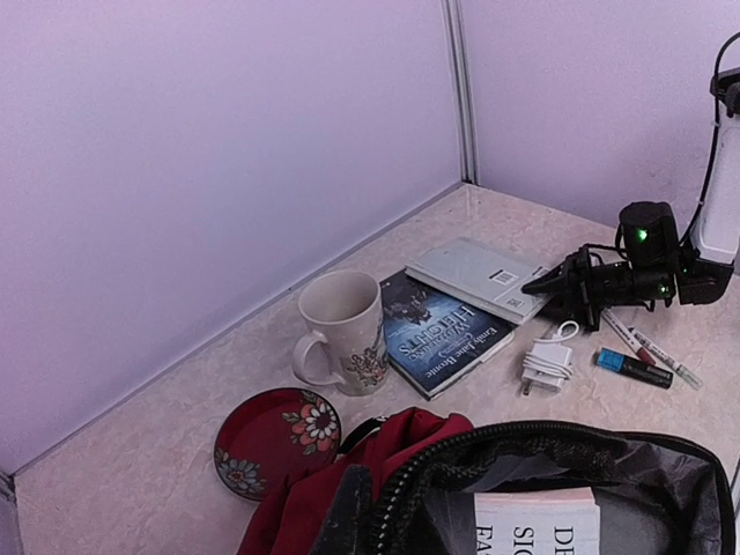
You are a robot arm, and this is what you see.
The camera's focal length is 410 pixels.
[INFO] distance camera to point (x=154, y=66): 44.7 centimeters
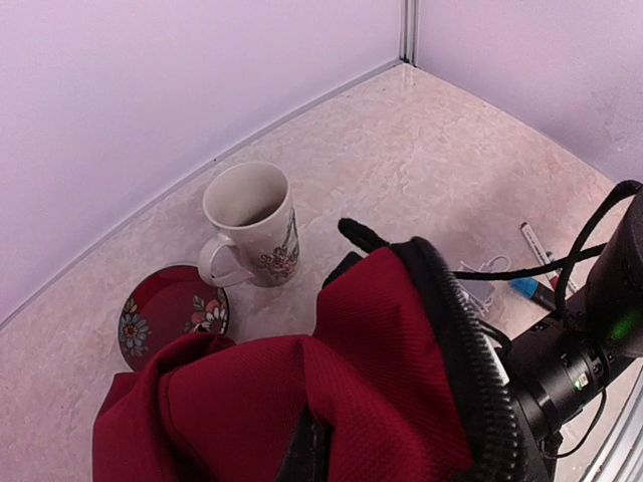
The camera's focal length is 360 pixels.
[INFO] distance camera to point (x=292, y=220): 37.5 centimeters
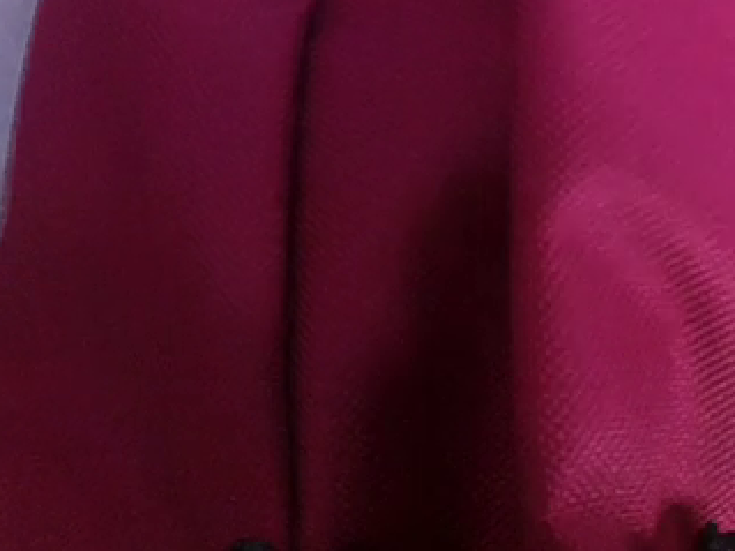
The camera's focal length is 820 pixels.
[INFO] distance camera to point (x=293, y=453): 10.7 centimeters
